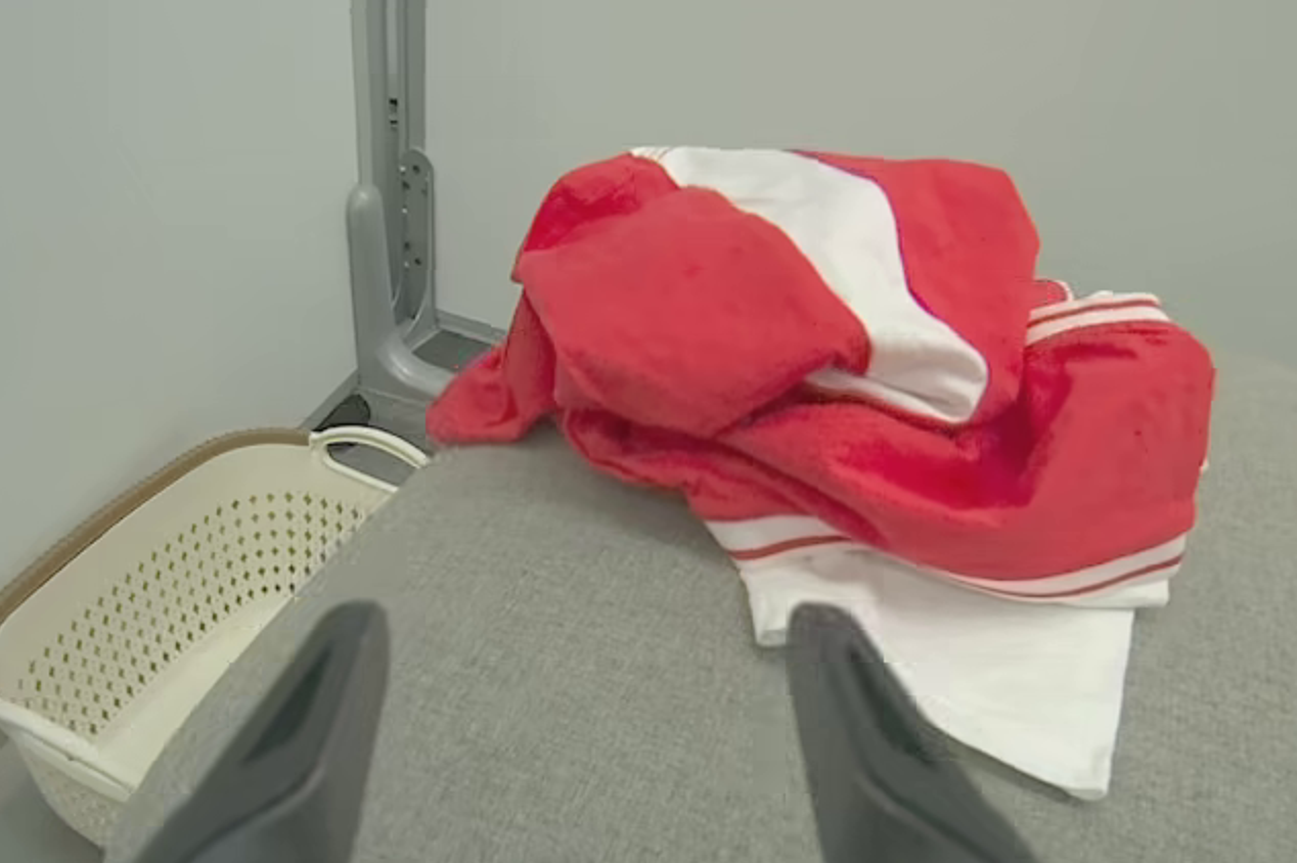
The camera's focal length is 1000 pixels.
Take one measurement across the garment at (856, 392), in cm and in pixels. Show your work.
Physical size ≈ 25.7 cm
Edges: (531, 227), (1184, 560)
Size in pixels = √((1184 − 531)² + (560 − 227)²) = 733 px
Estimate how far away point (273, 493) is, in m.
0.744
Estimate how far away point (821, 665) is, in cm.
9.3
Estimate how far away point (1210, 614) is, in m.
0.321
